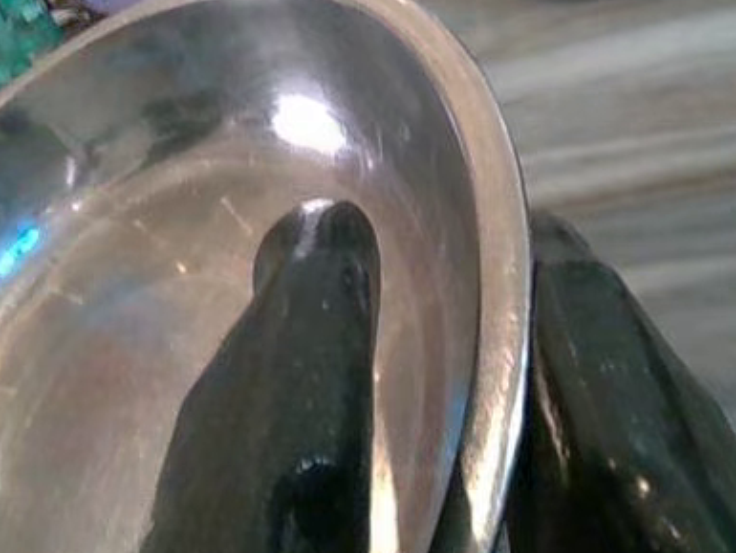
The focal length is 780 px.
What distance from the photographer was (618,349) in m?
0.070

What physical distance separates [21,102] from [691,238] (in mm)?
176

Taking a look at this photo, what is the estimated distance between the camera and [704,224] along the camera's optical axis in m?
0.220

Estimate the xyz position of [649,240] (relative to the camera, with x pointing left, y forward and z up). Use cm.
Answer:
(-8.0, 22.1, 1.1)

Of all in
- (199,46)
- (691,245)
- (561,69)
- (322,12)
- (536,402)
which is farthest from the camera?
(561,69)

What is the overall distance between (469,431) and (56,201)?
0.144 m

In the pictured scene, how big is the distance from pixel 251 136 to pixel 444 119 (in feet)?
0.244

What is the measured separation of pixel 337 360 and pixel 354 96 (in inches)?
3.09

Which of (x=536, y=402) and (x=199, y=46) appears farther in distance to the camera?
(x=199, y=46)

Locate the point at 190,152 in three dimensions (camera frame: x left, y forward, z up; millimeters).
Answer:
(40, 172, 28)

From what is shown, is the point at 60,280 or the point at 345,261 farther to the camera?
the point at 60,280

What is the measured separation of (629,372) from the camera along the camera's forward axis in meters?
0.068

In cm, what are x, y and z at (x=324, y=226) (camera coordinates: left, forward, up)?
(0.5, 8.8, 0.6)

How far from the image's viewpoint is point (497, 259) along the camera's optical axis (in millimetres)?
75

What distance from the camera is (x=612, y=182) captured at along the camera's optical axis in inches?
9.76

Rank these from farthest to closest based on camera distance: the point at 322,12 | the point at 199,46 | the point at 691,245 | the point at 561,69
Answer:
the point at 561,69 > the point at 691,245 > the point at 199,46 > the point at 322,12

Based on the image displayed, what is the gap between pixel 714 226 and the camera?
21.8cm

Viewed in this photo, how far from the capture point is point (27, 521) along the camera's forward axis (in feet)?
0.496

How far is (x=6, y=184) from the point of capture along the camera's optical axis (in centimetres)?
17.6

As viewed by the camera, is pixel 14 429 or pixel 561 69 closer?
pixel 14 429

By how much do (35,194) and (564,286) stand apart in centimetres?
14.2

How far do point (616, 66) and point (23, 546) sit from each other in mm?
271

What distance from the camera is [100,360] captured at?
166mm
